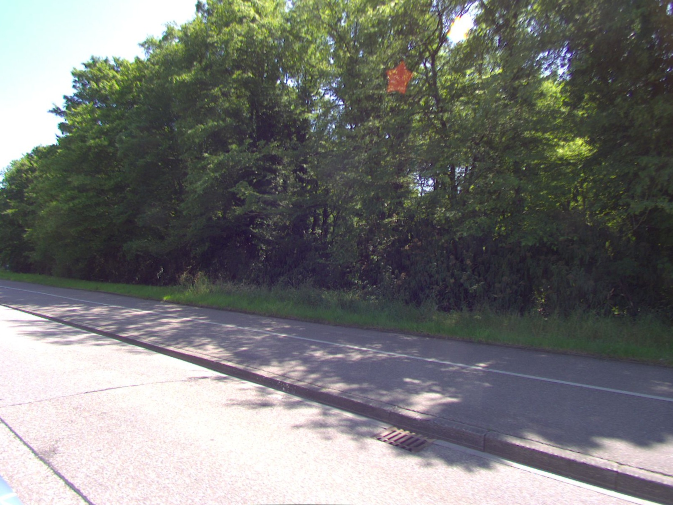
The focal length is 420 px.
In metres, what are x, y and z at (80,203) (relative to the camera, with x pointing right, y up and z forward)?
(-14.51, 2.68, 22.84)

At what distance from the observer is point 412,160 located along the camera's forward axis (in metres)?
12.1

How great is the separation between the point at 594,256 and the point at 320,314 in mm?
6775

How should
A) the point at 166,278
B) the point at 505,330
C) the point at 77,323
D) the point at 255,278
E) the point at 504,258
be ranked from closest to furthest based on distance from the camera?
the point at 505,330
the point at 77,323
the point at 504,258
the point at 255,278
the point at 166,278

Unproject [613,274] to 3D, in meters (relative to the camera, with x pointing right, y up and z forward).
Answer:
(6.78, -0.52, 10.86)

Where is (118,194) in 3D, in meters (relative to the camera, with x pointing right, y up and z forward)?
(-14.30, 3.69, 26.53)

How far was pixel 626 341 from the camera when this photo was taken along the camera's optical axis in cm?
796

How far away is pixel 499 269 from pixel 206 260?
17073mm

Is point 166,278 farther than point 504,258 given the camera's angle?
Yes

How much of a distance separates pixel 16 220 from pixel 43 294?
33.8 meters

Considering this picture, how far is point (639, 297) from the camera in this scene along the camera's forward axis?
1089 centimetres

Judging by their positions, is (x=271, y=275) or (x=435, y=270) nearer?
(x=435, y=270)

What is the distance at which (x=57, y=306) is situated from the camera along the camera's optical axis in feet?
49.1

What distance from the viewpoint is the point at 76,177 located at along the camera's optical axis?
2687cm

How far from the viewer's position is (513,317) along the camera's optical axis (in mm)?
10848

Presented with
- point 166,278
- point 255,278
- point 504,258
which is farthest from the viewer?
point 166,278

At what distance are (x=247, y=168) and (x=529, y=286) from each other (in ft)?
39.1

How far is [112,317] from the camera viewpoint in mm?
11998

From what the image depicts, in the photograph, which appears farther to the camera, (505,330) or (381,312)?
(381,312)

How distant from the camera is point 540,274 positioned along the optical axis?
10.8 m

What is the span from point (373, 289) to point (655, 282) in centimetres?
893

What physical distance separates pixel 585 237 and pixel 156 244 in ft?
59.5

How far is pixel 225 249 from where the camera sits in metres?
24.7
